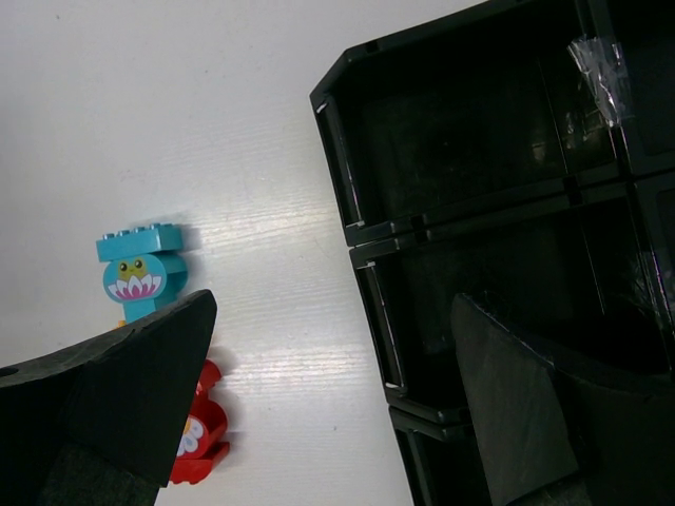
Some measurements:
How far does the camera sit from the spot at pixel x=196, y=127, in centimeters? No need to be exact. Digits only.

37

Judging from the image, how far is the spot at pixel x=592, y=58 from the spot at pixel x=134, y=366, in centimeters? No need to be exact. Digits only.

26

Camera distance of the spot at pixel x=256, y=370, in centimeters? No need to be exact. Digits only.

36

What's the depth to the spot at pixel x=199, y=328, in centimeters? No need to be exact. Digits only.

14

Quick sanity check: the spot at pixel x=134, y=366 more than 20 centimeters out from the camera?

No

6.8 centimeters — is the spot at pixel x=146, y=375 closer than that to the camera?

No

